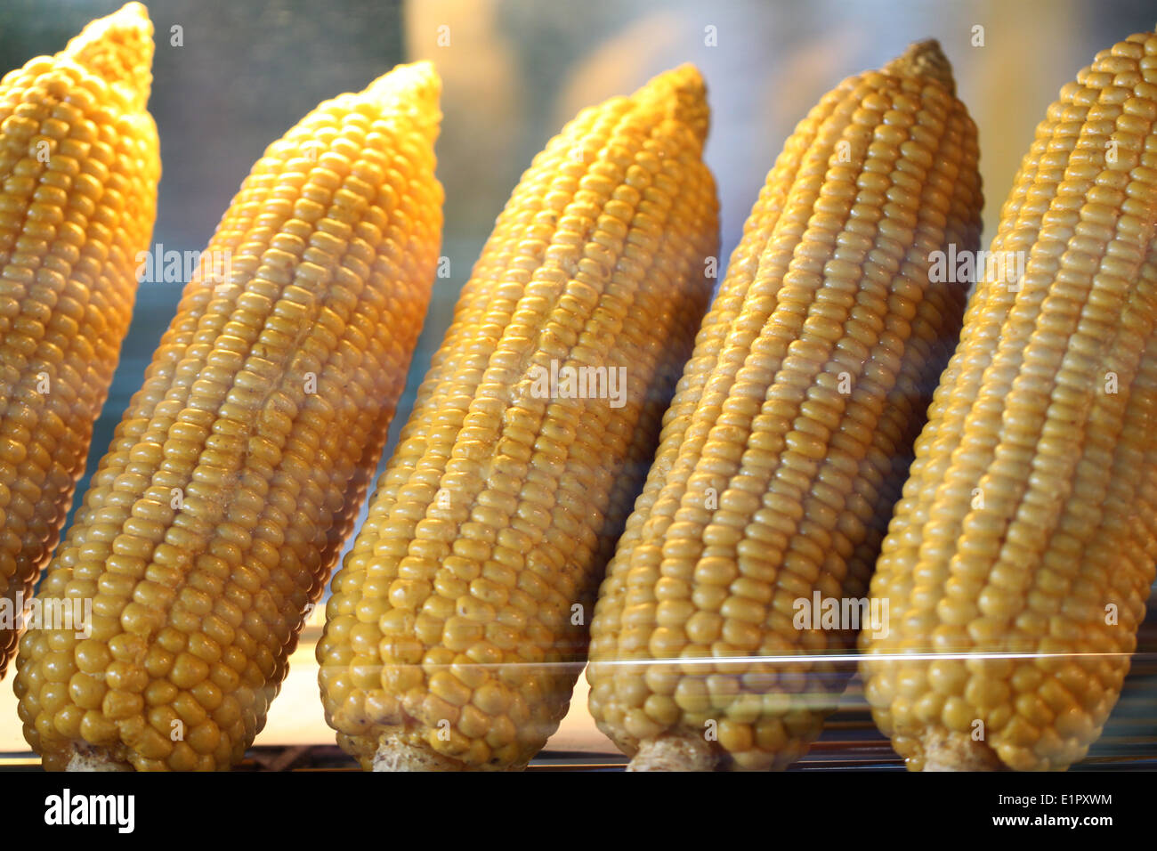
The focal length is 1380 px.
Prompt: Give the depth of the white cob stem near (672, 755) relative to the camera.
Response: 12.7 inches

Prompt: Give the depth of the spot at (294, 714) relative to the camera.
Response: 13.9 inches

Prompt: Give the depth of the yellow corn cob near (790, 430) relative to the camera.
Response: 13.4 inches

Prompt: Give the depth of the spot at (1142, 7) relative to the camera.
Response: 14.2 inches

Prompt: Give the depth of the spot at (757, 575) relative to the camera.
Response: 12.8 inches

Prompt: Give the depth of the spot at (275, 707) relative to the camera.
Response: 13.9 inches

